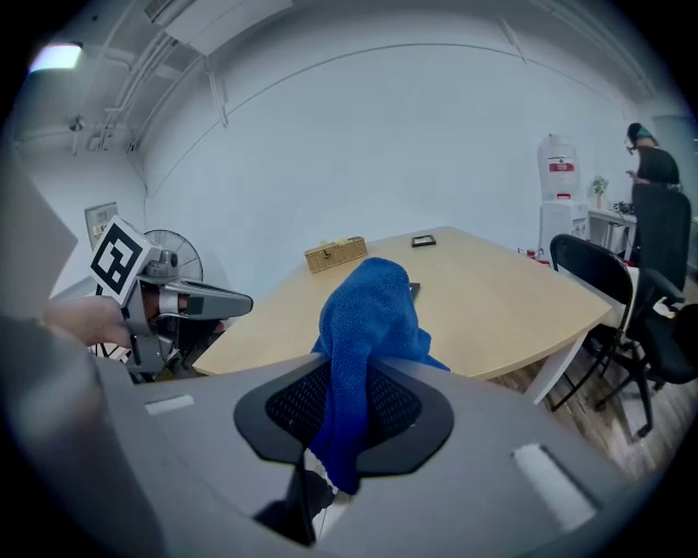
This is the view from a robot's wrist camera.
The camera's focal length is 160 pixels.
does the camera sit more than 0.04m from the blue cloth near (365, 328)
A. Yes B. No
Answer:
A
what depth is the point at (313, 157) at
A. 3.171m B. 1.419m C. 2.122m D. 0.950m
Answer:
D
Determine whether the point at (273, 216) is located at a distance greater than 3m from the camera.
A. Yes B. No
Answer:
B
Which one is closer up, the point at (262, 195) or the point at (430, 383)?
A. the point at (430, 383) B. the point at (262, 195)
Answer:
A
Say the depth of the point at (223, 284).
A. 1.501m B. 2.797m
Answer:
A
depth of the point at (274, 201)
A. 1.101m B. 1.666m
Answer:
A
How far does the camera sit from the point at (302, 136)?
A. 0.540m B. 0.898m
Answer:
B
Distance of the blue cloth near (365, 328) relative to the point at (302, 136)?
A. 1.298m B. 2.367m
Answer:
A
